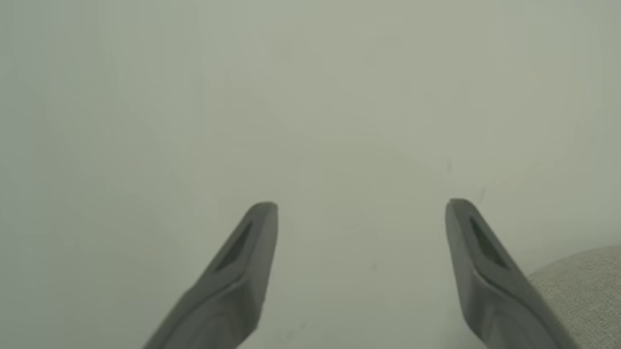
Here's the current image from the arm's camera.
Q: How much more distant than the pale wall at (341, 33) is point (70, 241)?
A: Depth difference is 9.2 centimeters.
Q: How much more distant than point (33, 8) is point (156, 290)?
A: Depth difference is 6.2 centimeters.
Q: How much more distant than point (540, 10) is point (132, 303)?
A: Depth difference is 13.4 centimeters.
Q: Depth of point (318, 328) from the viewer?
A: It's about 45.4 centimeters away.
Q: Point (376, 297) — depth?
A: I'd say 43.5 centimeters.
